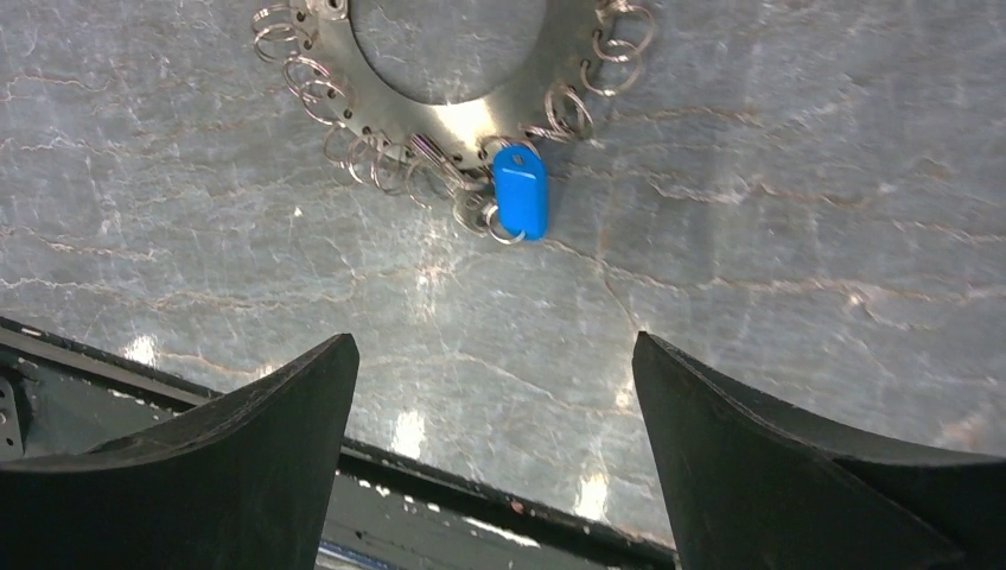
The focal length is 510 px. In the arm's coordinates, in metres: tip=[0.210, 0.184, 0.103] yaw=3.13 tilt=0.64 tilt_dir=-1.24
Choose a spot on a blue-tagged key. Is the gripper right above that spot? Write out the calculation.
Blue-tagged key: pixel (519, 166)
Spot straight below the gripper: (544, 268)
Gap right in the image ≈ -0.007 m
Gap up in the image ≈ 0.047 m
Image right, in the arm's axes = (cos(yaw), sin(yaw)) = (cos(3.13), sin(3.13)) = (-1.000, 0.012)
Image up, in the arm's axes = (-sin(yaw), cos(yaw)) = (-0.012, -1.000)
Move = gap right × image right + gap up × image up = -0.007 × (-1.000, 0.012) + 0.047 × (-0.012, -1.000) = (0.006, -0.047) m
New position = tip + move = (0.210, 0.184) + (0.006, -0.047) = (0.216, 0.137) m
Length of the move = √(0.006² + (-0.047)²) = 0.047 m
Lined up (within 0.02 m)? 0.047 ≥ 0.02, so no
